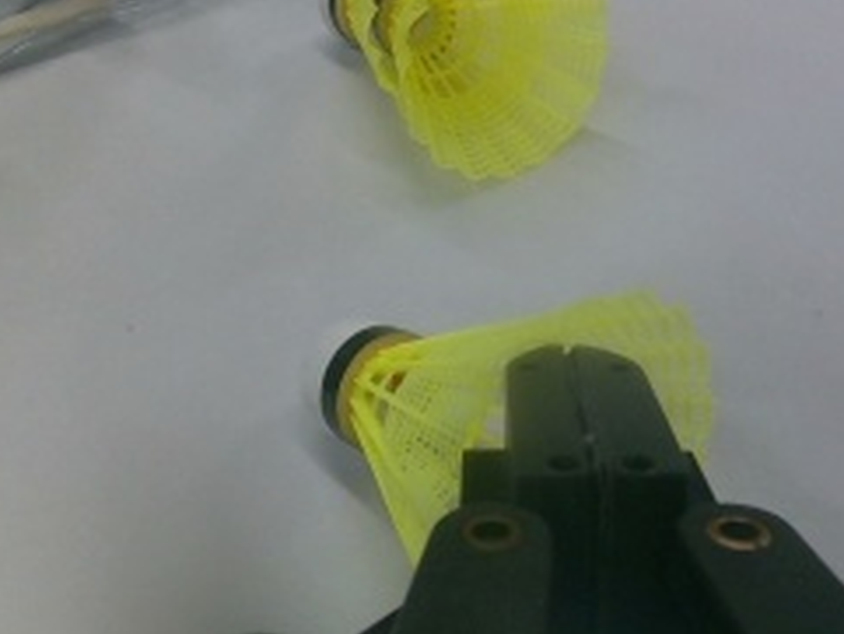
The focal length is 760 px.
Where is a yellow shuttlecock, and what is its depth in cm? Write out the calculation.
Location: (467, 15)
Opposite edges: (369, 59), (604, 59)
Span in pixels = 604 - 369 = 235 px
True span: about 6.9 cm
Distance from the camera = focal length * true span / span in pixels = 760 * 6.9 / 235 = 22.3 cm
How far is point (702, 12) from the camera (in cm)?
27.6
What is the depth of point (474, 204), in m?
0.218
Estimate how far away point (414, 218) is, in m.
0.216
